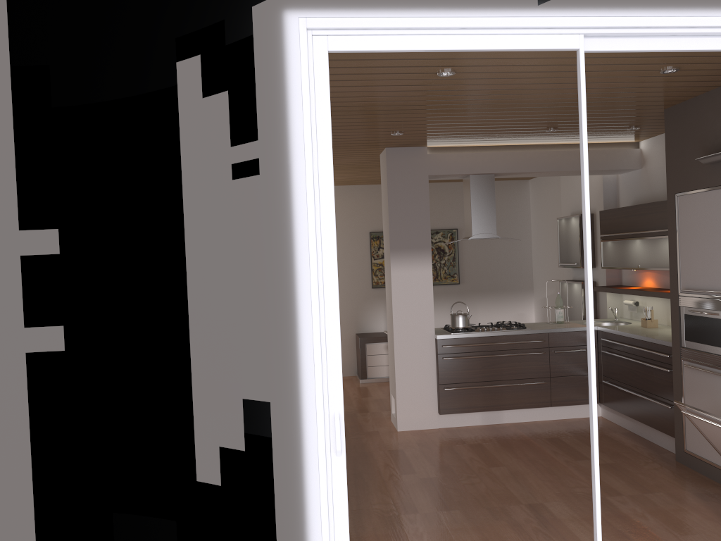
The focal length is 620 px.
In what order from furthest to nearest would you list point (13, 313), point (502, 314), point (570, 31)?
point (502, 314) → point (570, 31) → point (13, 313)

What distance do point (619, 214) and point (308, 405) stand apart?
15.2ft

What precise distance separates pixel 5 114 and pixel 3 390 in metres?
1.01

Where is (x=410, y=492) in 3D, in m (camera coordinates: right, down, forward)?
(0.35, 1.57, 4.42)

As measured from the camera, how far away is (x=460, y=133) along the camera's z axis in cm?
537

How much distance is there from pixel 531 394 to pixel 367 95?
136 inches

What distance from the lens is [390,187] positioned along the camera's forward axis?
5.92 m

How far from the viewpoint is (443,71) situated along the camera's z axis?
3504 millimetres

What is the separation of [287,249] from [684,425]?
12.4 feet

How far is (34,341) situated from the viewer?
90.8 inches

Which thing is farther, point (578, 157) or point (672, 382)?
point (578, 157)

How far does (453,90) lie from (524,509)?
2.72m

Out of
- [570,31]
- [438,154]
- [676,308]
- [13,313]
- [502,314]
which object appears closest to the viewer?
[13,313]

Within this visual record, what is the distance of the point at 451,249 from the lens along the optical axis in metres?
8.98

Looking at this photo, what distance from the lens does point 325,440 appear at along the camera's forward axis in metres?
2.45

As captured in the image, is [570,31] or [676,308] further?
[676,308]

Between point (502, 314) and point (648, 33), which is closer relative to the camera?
point (648, 33)

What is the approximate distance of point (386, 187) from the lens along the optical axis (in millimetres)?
5942

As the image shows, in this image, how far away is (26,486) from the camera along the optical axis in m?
2.31

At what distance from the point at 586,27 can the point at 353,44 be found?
3.13 ft

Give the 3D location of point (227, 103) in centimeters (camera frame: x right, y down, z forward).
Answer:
(-51, -63, 237)

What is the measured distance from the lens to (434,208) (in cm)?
896

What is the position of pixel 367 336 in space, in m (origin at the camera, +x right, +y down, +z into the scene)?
(0.09, 0.89, 8.45)
